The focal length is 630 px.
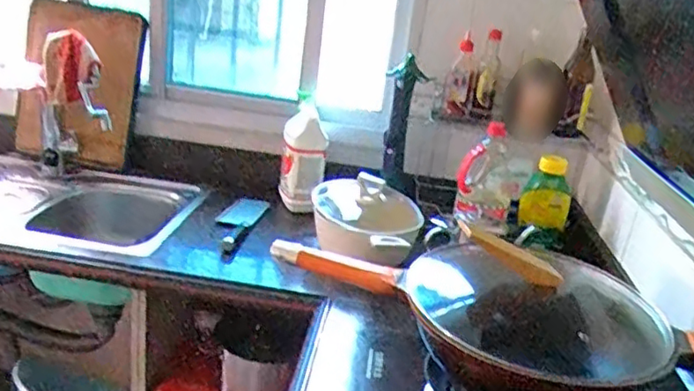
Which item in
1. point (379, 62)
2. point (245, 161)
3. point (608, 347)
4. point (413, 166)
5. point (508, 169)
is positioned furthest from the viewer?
point (245, 161)

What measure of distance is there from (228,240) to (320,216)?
186 mm

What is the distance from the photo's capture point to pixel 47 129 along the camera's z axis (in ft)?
5.293

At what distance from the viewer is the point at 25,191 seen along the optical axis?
1463 millimetres

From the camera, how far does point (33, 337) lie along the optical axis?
1.633 m

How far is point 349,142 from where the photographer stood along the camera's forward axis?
138.4cm

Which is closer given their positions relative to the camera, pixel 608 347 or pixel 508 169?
pixel 608 347

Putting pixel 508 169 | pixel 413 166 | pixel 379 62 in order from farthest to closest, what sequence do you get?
pixel 379 62 > pixel 413 166 > pixel 508 169

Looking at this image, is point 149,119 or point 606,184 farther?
point 149,119

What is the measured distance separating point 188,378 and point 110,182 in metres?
0.501

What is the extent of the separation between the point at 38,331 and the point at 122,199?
0.450 m

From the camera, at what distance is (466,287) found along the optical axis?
886 mm

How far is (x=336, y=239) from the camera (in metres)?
1.284

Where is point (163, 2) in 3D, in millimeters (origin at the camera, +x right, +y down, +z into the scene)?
(-405, -427, 1395)

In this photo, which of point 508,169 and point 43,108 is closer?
point 508,169

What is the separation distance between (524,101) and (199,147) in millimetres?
903

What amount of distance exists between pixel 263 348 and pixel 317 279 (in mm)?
196

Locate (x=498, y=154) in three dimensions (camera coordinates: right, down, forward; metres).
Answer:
(0.308, -0.084, 1.290)

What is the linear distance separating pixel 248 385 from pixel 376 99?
79.1 centimetres

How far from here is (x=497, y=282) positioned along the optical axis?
79.8 centimetres

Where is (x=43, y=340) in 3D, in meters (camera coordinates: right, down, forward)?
(-0.791, 0.378, 1.648)

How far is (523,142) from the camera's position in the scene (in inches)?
54.39

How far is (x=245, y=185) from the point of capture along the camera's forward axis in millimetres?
1996
